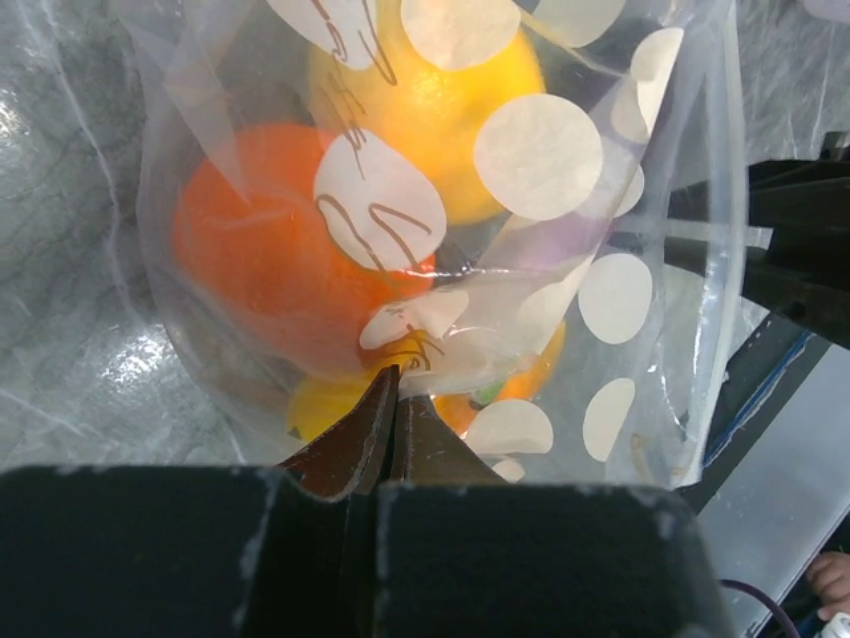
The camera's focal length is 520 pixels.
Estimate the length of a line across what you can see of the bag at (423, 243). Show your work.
Physical size ≈ 21.4 cm
Edge pixels: (144, 243), (735, 243)
Size in pixels = 735 - 144 = 591 px
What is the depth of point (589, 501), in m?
0.033
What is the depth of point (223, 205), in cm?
16.1
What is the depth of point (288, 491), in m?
0.038
